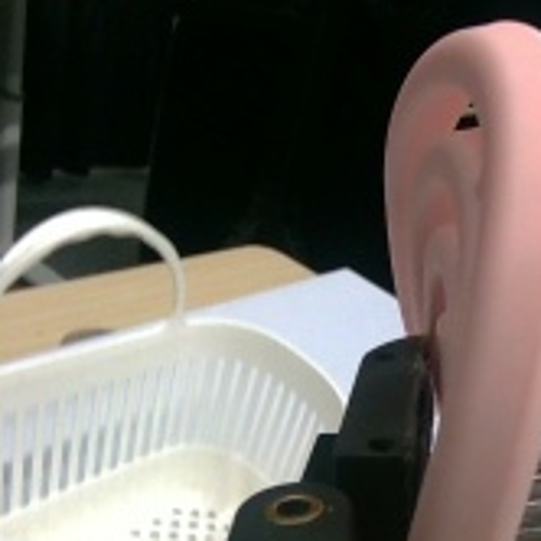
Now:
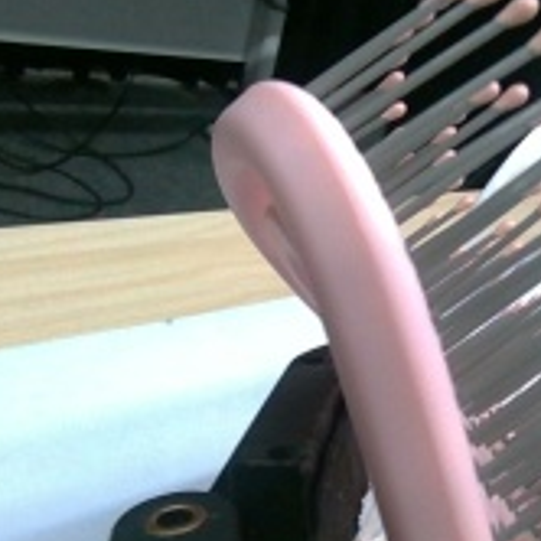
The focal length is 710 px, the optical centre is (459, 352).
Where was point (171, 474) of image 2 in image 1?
out of view
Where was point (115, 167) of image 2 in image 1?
out of view
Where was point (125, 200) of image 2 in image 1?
out of view
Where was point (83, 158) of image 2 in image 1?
out of view
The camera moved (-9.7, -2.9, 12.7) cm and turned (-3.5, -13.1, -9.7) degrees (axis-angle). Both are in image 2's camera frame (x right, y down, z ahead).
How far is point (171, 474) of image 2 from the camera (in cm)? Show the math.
Same point in image 1: out of view, so can't triangulate
Depth ≈ 22.0 cm
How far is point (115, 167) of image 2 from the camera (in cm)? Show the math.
Same point in image 1: out of view, so can't triangulate
Depth ≈ 155.6 cm
